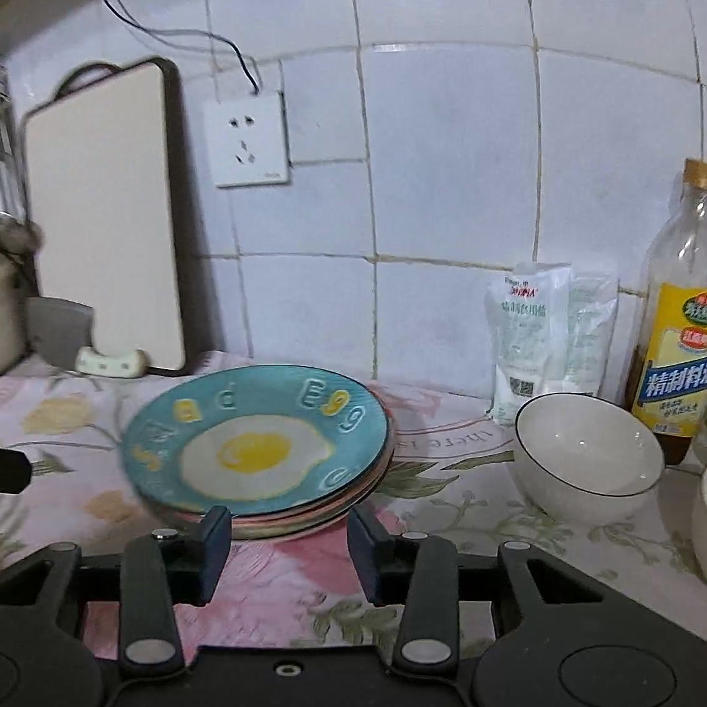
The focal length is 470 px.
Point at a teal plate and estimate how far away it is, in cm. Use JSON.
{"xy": [257, 440], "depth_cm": 38.0}
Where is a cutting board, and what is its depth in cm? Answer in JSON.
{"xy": [98, 151], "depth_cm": 45.2}
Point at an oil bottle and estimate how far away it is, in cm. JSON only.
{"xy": [682, 352], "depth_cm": 27.0}
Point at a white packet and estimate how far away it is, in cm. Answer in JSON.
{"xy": [526, 301], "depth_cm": 34.8}
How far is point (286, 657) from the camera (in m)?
0.058
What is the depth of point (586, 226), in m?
0.316
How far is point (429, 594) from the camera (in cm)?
7.3
